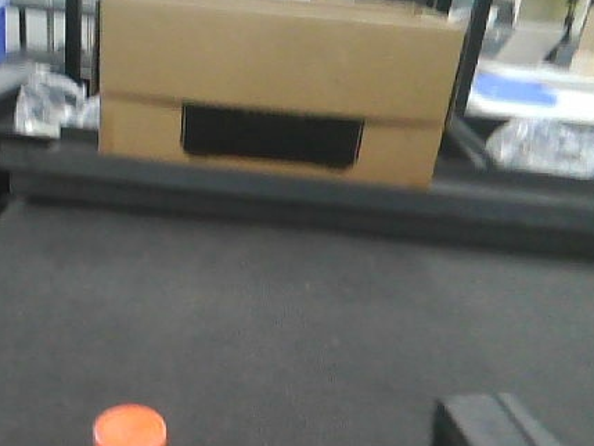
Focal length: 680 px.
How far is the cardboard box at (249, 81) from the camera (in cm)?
85.9
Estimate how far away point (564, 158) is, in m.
1.515
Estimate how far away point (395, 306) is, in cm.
75.2
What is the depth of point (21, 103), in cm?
136.5
